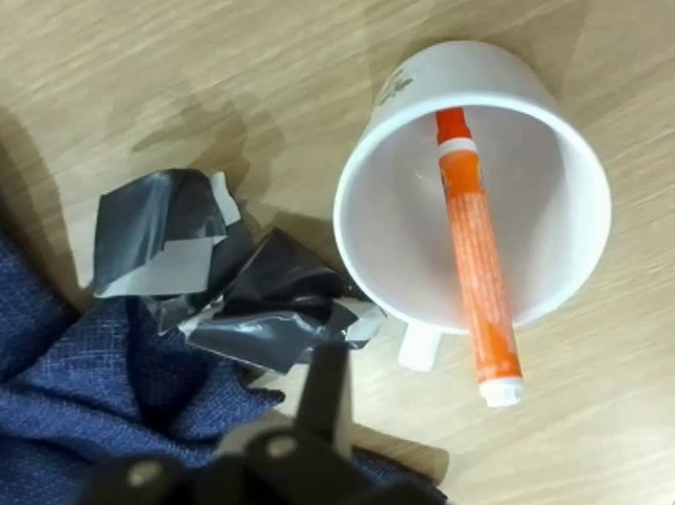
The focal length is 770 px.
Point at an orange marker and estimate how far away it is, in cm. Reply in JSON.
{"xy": [459, 160], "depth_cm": 29.2}
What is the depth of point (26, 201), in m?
0.349
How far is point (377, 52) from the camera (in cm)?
31.4
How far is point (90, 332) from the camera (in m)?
0.355
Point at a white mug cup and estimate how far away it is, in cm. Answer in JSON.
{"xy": [547, 186], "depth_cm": 30.0}
